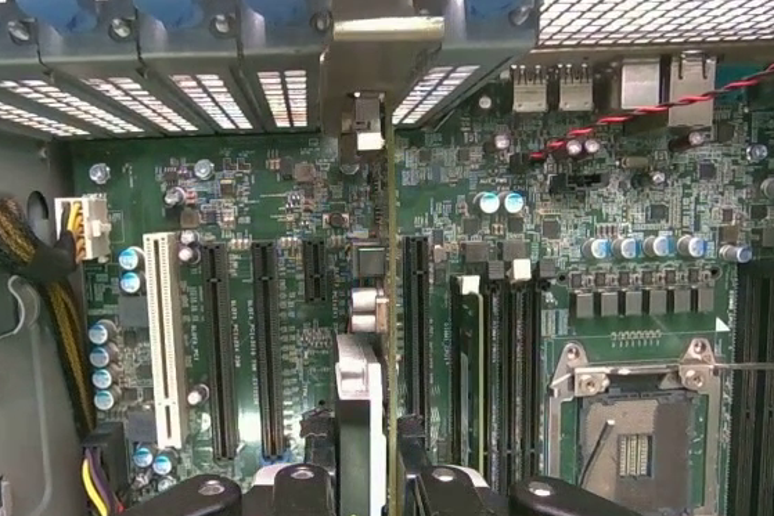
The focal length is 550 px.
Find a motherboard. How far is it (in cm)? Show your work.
Position in the image: (567, 317)
Edges: (84, 274), (737, 320)
Size in the image = sqrt((737 - 84)^2 + (320 - 274)^2) = 655 px
Actual size: about 27.7 cm
Distance from the camera = focal length * actual size / size in the image = 550 * 27.7 / 655 = 23.3 cm
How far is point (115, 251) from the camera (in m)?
0.220
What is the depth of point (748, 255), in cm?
22.3
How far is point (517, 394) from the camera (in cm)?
23.0
